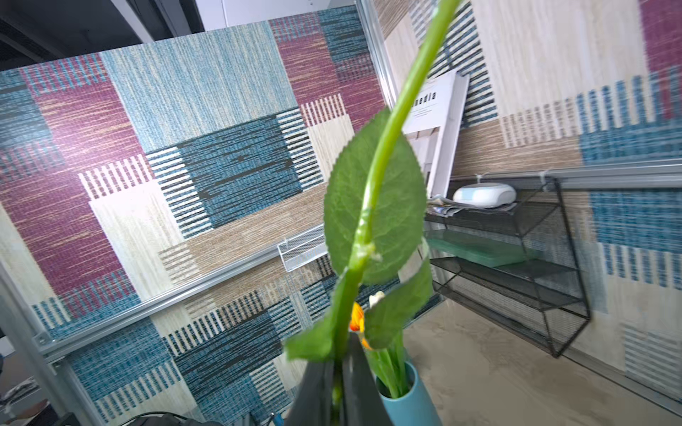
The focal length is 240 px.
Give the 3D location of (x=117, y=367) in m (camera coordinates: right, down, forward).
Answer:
(-0.535, 0.357, 0.584)

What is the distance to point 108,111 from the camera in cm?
54.3

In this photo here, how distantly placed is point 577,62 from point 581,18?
0.054 meters

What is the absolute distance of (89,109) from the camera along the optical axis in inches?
20.91

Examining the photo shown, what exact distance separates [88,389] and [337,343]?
0.839 meters

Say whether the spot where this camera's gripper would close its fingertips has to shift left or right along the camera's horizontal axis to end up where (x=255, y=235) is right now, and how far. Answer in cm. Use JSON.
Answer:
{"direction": "left", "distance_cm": 22.8}

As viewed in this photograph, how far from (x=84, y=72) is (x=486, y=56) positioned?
0.854m

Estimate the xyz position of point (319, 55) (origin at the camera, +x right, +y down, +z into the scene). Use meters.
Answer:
(-0.049, -0.418, 0.691)

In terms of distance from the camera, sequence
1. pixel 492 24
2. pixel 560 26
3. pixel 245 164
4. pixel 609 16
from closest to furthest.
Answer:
pixel 609 16
pixel 560 26
pixel 492 24
pixel 245 164

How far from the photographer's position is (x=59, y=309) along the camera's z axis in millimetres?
538

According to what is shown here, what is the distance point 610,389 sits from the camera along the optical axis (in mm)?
449

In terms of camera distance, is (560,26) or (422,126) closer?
(560,26)

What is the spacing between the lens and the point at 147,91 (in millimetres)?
564

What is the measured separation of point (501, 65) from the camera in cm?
46.0

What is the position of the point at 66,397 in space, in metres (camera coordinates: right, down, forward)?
(-0.610, 0.392, 0.541)

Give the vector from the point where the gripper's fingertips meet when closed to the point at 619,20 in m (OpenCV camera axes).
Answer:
(0.378, -0.289, 0.225)

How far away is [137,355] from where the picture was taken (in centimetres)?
59.6

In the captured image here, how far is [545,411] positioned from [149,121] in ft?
3.322

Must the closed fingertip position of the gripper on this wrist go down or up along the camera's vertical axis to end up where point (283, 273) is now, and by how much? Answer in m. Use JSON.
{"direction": "down", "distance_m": 0.121}

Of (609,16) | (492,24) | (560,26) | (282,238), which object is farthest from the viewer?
(282,238)

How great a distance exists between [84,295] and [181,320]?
208 mm

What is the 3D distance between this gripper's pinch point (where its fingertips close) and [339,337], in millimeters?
15

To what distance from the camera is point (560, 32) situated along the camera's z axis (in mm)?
373

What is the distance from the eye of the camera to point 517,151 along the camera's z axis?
0.498 m

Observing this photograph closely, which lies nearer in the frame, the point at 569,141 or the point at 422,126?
the point at 569,141

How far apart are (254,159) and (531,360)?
0.811 m

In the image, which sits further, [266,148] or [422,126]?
[266,148]
